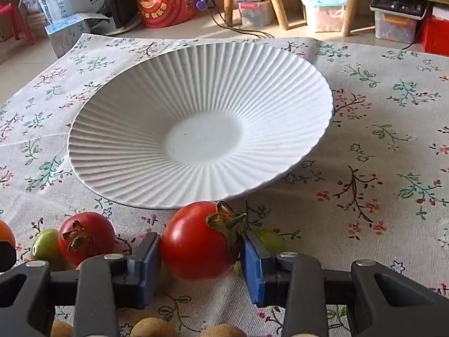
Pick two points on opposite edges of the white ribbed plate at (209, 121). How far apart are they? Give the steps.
Physical size ≈ 15.7 cm
Edge pixels: (68, 148), (332, 99)
Size in the image = √((332 − 68)² + (148 − 99)²) = 269 px
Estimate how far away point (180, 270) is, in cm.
11.3
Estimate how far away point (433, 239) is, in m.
0.144
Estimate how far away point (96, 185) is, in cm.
17.5
